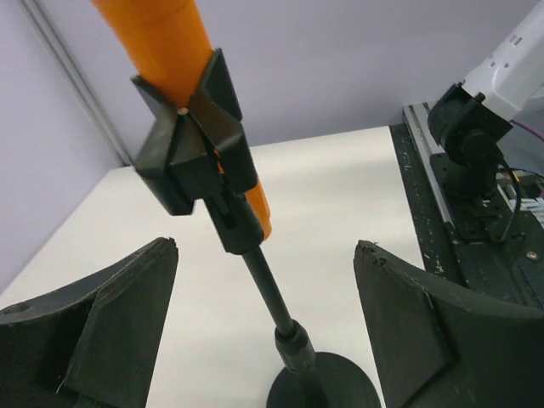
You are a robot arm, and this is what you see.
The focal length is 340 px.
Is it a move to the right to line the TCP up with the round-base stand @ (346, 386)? Yes
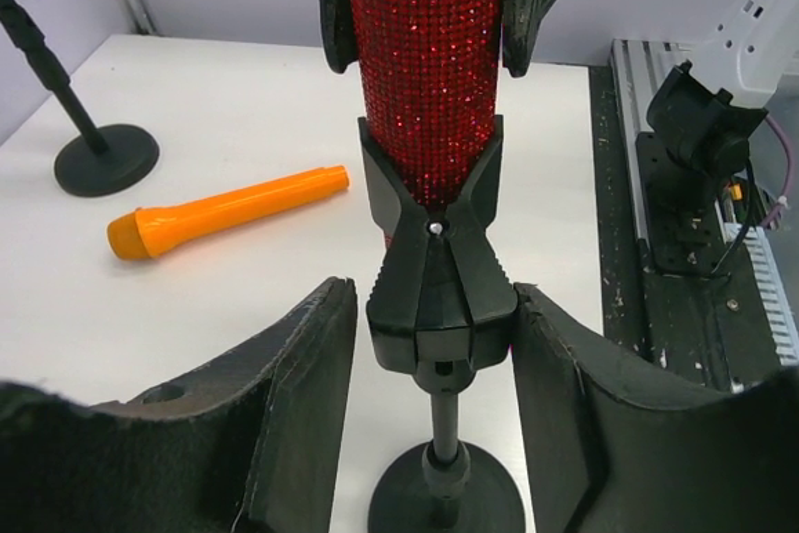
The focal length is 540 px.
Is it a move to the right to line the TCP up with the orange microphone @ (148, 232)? No
